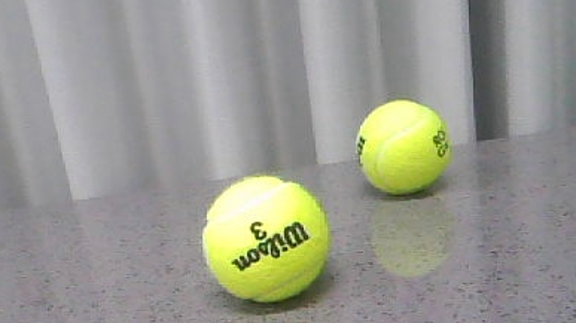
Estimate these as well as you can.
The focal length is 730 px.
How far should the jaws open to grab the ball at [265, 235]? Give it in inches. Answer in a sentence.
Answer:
Measured across, the ball at [265, 235] comes to 2.5 in.
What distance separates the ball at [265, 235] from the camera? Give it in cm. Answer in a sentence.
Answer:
Along the camera's viewing axis, the ball at [265, 235] is 36.6 cm out.
